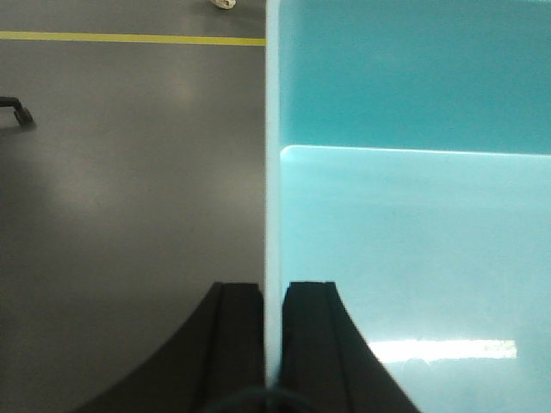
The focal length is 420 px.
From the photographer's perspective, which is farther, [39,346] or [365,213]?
[39,346]

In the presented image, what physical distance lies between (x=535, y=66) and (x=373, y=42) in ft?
0.278

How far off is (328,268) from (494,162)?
0.114 meters

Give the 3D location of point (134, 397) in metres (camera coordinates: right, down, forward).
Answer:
(-0.022, 0.036, 0.073)

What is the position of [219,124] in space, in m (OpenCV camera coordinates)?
(-0.200, -0.281, 1.815)

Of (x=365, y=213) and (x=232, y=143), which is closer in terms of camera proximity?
(x=365, y=213)

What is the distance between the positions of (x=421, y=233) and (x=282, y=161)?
0.088 metres

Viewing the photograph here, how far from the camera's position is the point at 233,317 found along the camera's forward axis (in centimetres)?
9.8

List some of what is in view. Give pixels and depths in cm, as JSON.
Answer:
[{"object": "blue bin", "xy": [413, 241], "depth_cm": 21.0}]

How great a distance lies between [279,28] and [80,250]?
133.1 cm

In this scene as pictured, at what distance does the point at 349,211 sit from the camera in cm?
22.0

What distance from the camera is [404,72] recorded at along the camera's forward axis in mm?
209

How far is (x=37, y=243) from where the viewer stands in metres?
1.367

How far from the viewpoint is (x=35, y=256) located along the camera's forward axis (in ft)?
4.375

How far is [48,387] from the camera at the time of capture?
3.672 ft

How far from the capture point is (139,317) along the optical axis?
1273mm

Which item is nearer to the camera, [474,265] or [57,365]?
[474,265]

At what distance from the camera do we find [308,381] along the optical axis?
8.0 cm
